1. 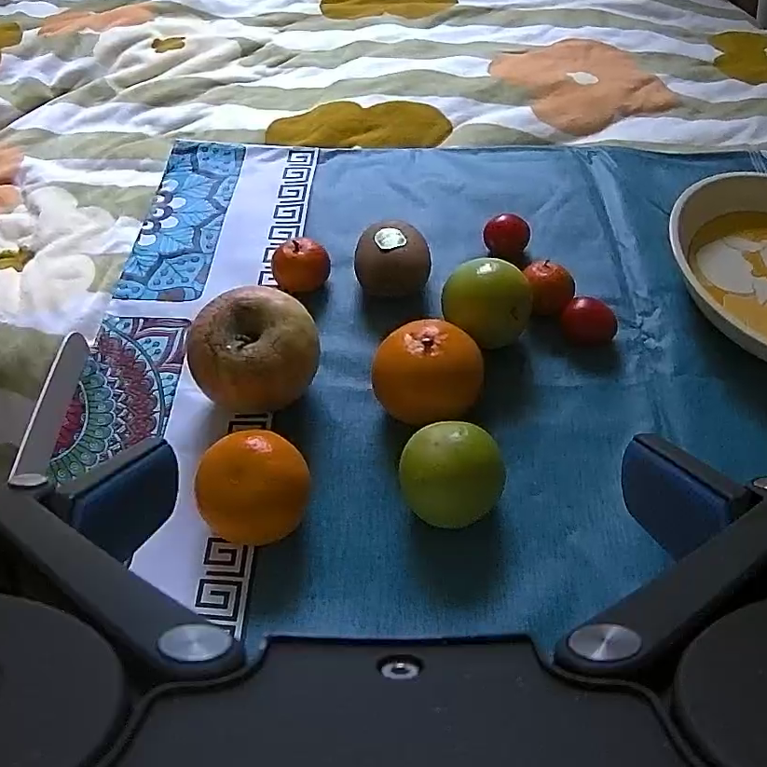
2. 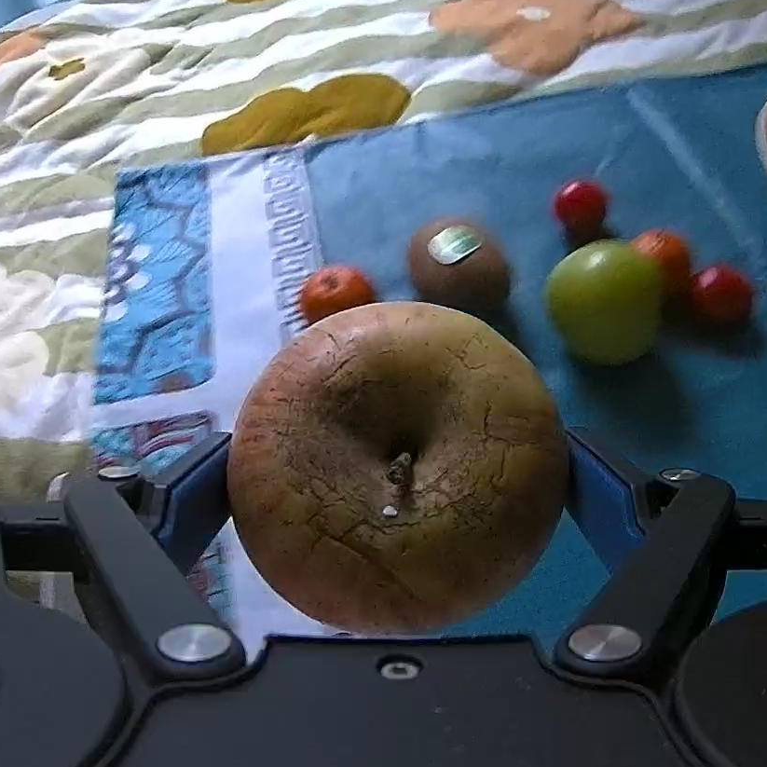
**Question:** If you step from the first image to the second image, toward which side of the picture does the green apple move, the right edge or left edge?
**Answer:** right edge

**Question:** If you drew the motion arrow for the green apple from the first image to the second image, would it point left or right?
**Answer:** right

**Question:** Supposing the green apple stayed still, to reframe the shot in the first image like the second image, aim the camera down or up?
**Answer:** down

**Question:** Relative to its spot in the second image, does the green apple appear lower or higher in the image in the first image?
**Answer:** lower

